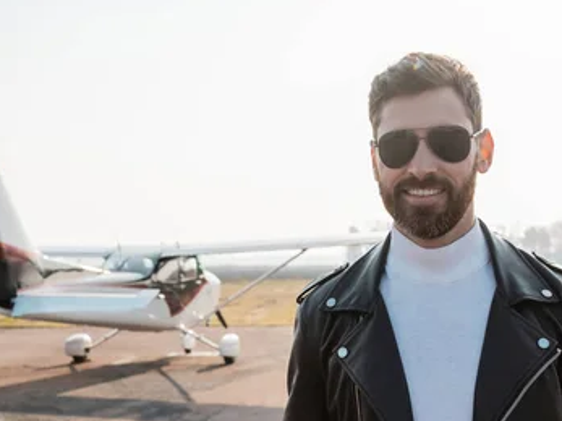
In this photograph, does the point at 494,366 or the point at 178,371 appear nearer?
the point at 494,366

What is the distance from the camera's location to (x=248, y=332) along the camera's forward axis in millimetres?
20177

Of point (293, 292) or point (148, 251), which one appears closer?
point (148, 251)

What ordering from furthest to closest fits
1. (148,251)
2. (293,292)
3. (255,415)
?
(293,292) → (148,251) → (255,415)

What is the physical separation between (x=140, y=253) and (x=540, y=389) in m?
13.2

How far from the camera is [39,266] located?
1259 centimetres

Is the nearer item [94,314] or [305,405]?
[305,405]

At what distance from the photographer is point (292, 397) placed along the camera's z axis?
6.64 feet

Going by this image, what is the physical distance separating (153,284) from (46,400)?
3854mm

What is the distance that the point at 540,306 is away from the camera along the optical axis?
1847 mm

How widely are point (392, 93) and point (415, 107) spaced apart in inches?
3.5

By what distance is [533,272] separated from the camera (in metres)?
1.94

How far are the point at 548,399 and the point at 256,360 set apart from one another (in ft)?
42.2

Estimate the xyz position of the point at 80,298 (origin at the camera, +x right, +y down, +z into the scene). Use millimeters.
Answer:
(-3512, 1545, 11835)

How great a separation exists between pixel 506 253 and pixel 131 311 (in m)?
11.1

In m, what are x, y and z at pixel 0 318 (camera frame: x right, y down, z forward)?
(-10.80, 4.15, 26.17)

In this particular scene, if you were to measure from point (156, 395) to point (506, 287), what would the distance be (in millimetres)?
9375

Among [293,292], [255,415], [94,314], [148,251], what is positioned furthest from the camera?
[293,292]

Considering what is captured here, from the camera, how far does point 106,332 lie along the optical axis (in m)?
20.4

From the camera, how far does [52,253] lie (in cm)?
1832

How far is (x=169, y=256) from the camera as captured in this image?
14.1 m

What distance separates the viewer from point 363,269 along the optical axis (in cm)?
213

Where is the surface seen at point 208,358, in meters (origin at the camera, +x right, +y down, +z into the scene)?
(-1.57, 3.21, 14.61)
